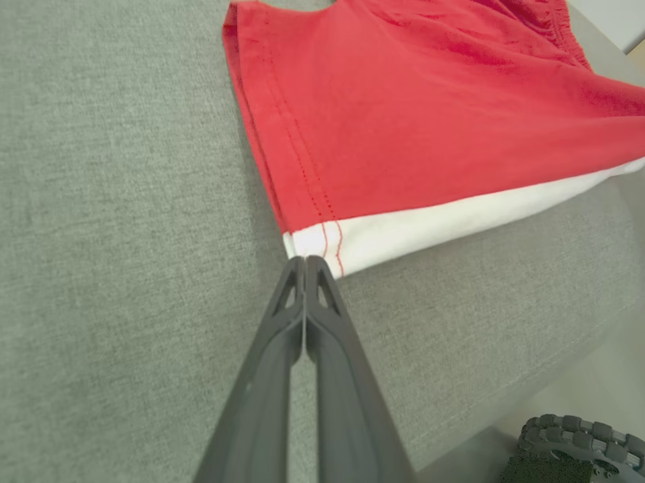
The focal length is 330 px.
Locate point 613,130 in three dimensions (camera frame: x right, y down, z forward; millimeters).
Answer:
(182, -70, 211)

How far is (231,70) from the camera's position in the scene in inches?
6.22

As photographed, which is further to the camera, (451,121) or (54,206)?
(451,121)

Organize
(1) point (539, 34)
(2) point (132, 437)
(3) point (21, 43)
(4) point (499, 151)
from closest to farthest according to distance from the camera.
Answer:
(2) point (132, 437) → (3) point (21, 43) → (4) point (499, 151) → (1) point (539, 34)

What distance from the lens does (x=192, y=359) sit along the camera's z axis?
0.113m

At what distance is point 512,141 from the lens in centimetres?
18.7

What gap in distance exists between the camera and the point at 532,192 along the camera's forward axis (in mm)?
176

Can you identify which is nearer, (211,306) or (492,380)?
(211,306)

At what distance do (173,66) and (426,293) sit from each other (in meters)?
0.160

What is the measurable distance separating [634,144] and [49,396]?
324 millimetres

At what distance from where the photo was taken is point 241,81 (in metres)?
0.157

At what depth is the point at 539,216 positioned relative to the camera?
211mm

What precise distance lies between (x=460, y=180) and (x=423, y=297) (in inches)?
2.36

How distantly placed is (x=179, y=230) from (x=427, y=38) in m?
0.200

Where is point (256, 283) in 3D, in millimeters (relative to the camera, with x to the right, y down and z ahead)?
(-26, 16, 128)

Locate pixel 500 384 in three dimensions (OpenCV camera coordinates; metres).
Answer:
(0.087, 0.070, 0.169)

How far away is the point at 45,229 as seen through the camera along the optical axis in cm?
10.6

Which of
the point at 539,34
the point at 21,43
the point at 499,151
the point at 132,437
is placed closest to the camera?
the point at 132,437

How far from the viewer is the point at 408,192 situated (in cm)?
15.4

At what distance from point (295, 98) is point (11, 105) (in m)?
0.118

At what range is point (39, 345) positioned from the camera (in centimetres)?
9.7

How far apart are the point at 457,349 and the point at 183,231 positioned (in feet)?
0.445

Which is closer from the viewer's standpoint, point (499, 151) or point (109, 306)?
point (109, 306)
